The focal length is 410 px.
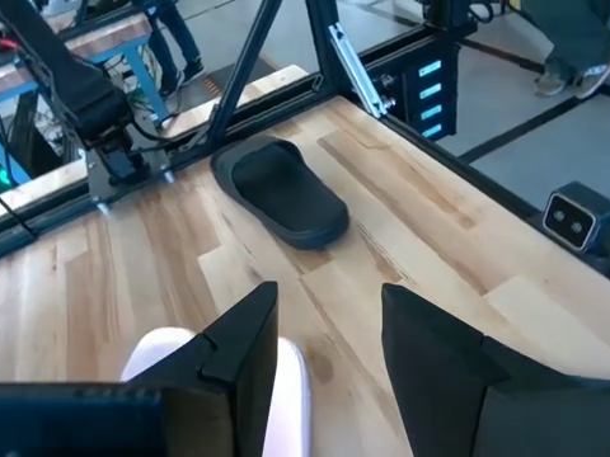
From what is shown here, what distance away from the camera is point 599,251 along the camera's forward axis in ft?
1.199

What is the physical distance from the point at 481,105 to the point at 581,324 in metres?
2.056

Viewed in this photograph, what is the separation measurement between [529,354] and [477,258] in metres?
0.105

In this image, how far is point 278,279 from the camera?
441 mm

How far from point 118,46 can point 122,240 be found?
111.6 centimetres

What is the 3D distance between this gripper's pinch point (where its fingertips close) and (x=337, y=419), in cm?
25.5

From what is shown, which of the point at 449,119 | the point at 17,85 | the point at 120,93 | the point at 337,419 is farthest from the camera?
the point at 17,85

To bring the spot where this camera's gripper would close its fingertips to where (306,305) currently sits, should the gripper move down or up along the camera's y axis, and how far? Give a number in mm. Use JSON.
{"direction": "down", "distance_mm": 57}

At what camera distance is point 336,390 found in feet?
1.127

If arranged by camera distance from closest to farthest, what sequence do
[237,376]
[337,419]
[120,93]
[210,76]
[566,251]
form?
[237,376], [337,419], [566,251], [120,93], [210,76]

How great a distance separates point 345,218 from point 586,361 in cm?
25.2

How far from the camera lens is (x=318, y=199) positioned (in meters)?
0.482

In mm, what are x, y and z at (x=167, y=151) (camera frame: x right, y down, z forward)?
(-219, -122, 649)

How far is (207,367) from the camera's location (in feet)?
0.202

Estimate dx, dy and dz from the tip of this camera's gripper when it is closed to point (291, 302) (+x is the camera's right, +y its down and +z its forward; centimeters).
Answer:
(-2.2, 5.5, 30.8)

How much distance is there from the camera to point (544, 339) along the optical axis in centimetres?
33.4

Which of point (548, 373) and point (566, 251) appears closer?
point (548, 373)

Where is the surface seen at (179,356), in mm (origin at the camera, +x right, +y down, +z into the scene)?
(-20, 20, 65)

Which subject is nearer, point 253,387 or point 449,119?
point 253,387

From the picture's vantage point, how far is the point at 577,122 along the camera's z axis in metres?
1.873

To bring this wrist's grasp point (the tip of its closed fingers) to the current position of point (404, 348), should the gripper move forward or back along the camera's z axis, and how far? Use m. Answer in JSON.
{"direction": "back", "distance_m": 0.022}

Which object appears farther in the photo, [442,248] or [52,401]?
[442,248]

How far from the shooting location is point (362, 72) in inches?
24.54

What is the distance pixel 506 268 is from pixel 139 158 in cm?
51.8

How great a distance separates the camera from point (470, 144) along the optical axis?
194.2cm

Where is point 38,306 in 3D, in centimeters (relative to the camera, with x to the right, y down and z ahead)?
(-33.0, 9.7, 49.9)

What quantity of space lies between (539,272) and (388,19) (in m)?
3.190
